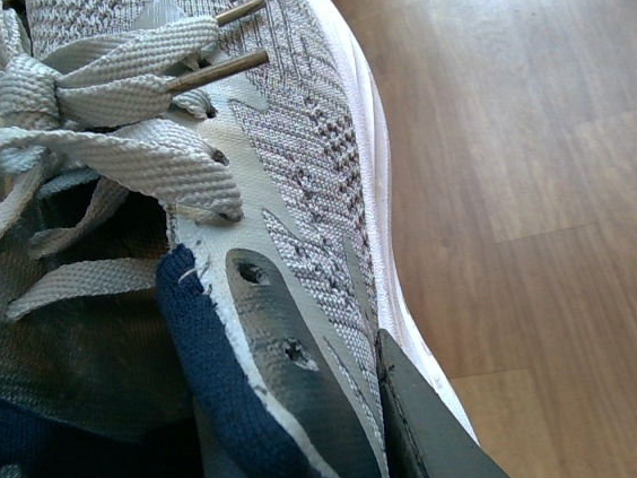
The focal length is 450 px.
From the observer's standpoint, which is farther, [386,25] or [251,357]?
[386,25]

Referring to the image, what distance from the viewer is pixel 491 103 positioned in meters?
0.538

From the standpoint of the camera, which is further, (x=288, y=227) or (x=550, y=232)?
(x=550, y=232)

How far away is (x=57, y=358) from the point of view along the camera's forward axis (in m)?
0.107

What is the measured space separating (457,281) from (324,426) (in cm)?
44.4

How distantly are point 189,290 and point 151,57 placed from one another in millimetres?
56

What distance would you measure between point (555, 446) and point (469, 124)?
35.8cm

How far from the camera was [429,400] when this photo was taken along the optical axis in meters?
0.073

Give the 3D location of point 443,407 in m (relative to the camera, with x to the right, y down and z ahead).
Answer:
(0.020, 0.028, 0.073)

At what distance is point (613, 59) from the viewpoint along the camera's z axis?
1.648 feet

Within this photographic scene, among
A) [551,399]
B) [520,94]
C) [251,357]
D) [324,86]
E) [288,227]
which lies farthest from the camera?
[520,94]

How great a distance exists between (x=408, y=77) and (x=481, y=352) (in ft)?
1.180

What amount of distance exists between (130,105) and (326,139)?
1.73 inches

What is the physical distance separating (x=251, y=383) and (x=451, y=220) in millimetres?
476

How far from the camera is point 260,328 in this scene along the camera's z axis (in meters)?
0.065

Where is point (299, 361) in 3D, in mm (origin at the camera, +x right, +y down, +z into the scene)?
(-3, 18, 67)

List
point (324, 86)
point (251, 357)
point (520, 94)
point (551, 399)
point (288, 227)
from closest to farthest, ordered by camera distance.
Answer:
point (251, 357) → point (288, 227) → point (324, 86) → point (551, 399) → point (520, 94)

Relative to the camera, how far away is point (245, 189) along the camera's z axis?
0.083 m

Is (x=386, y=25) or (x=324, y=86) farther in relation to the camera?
(x=386, y=25)

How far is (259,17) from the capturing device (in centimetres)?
11.6

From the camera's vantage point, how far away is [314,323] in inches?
2.94

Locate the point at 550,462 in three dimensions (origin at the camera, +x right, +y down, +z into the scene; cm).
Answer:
(21.3, 20.6, 40.3)

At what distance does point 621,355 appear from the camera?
1.341 feet
